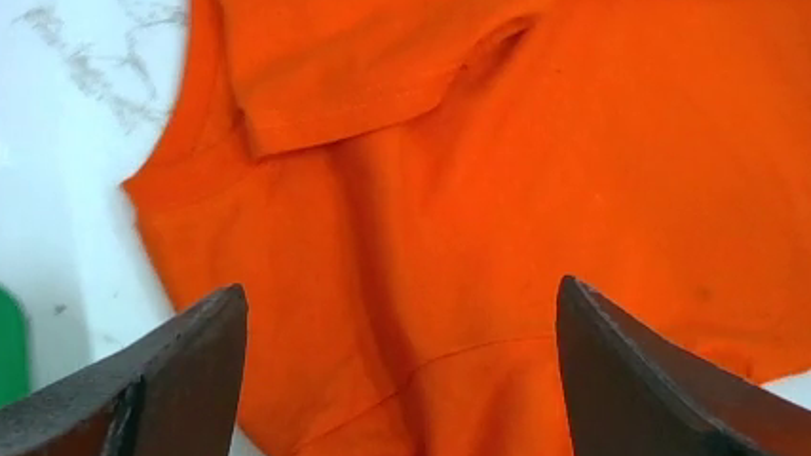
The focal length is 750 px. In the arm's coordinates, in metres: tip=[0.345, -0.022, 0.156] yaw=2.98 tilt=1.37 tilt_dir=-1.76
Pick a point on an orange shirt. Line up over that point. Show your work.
Orange shirt: pixel (703, 88)
Where the gripper would land: (364, 438)
Error right in the image: about 0.166 m
Error up in the image: about 0.174 m
Image right, in the arm's axes = (cos(yaw), sin(yaw)) = (cos(2.98), sin(2.98)) = (-0.987, 0.161)
Image up, in the arm's axes = (-sin(yaw), cos(yaw)) = (-0.161, -0.987)
Move = error right * image right + error up * image up = 0.166 * (-0.987, 0.161) + 0.174 * (-0.161, -0.987) = (-0.192, -0.145) m
New position = tip + move = (0.345, -0.022) + (-0.192, -0.145) = (0.153, -0.167) m
Distance to move = sqrt((-0.192)^2 + (-0.145)^2) = 0.241 m
Already lined up (within 0.02 m)? 0.241 >= 0.02, so no
